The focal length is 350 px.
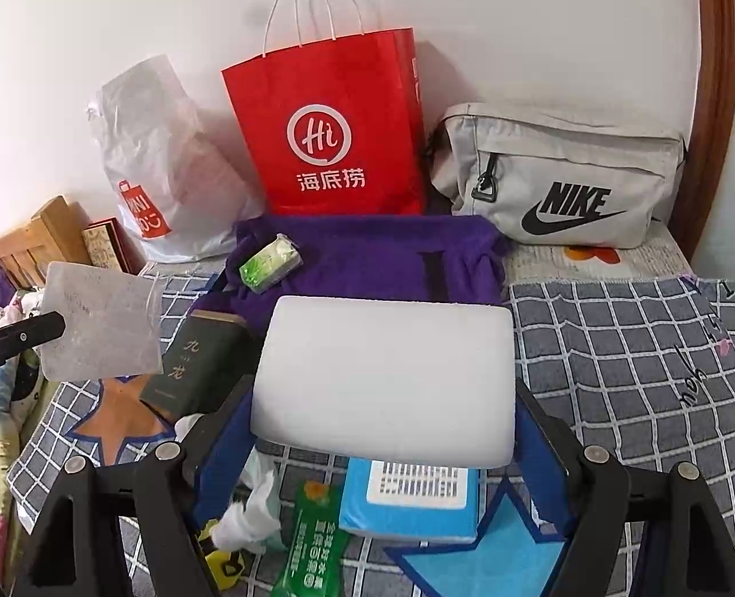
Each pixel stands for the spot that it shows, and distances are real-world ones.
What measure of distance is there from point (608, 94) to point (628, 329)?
1.163 feet

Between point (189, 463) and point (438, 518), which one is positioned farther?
point (438, 518)

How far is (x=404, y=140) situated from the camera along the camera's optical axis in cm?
39.4

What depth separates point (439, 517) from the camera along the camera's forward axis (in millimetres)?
186

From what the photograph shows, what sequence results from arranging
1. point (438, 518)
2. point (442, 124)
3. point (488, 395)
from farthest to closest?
point (442, 124)
point (438, 518)
point (488, 395)

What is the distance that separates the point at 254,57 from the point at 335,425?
21.92 inches

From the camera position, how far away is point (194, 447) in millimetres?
74

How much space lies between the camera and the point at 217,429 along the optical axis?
81 millimetres

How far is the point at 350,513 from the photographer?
0.199 metres

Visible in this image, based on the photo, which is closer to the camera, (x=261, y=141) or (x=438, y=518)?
(x=438, y=518)

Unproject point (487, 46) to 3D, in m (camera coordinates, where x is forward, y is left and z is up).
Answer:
(0.377, -0.163, 0.348)

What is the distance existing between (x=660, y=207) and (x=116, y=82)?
865 mm

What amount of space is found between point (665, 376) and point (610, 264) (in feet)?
0.574

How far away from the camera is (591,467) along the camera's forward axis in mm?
63

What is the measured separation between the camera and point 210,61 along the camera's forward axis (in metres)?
0.443

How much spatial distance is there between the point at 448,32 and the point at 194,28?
40.6cm

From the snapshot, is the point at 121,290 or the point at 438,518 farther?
the point at 121,290

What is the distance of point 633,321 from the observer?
0.316m

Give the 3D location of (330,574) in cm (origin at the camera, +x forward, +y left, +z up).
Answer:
(20.5, 3.0, -20.8)

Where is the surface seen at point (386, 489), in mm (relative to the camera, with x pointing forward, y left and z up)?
(206, -11, -124)

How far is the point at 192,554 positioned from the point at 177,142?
480mm

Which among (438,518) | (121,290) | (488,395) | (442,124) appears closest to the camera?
(488,395)

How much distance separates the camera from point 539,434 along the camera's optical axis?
7.9cm
